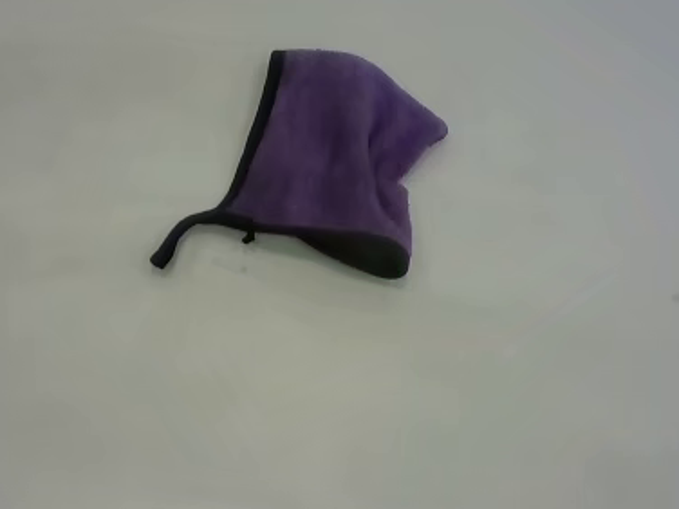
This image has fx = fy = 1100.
For the spot at pixel (206, 349) and the spot at pixel (502, 69), which is farther from the camera?
(A) the spot at pixel (502, 69)
(B) the spot at pixel (206, 349)
=> A
What is the Euclidean distance between the spot at pixel (4, 367) and the rag seen at (338, 159)?
(A) 7.9 inches
(B) 0.9 inches
(C) 1.8 inches
(D) 3.8 inches
=> A
the spot at pixel (4, 367) further than 44 inches from cam
(A) No
(B) Yes
=> A
Give me the depth of the rag seen at (338, 159).
(A) 47.2 inches
(B) 204.8 inches
(C) 98.4 inches
(D) 22.7 inches
=> D
